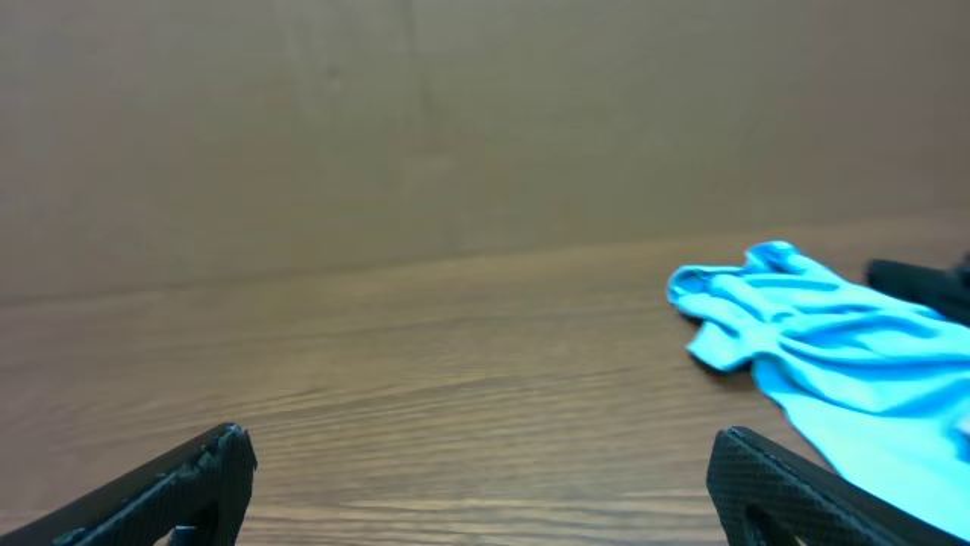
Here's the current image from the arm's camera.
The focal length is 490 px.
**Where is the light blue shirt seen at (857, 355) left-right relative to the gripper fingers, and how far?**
right by 25.0 centimetres

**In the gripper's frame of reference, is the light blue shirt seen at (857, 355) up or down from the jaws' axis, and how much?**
down by 11.5 centimetres

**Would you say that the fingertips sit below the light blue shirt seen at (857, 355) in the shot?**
yes

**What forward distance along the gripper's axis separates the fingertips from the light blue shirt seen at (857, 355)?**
20.3 centimetres

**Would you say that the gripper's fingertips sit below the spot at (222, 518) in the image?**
no

